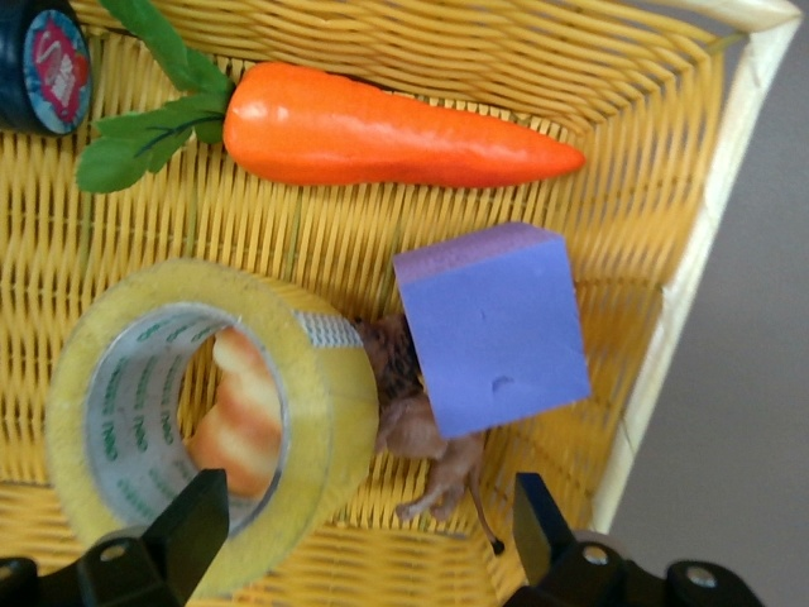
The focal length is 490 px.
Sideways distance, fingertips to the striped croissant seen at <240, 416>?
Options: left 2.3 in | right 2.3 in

left 2.3 in

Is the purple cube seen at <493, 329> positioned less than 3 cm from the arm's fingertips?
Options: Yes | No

No

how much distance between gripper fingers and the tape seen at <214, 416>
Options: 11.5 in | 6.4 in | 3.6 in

3.6 in

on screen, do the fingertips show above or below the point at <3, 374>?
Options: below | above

below

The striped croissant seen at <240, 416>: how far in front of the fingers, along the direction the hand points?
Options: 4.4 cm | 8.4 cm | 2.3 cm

4.4 cm

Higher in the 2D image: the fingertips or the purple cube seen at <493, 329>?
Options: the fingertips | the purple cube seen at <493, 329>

the purple cube seen at <493, 329>

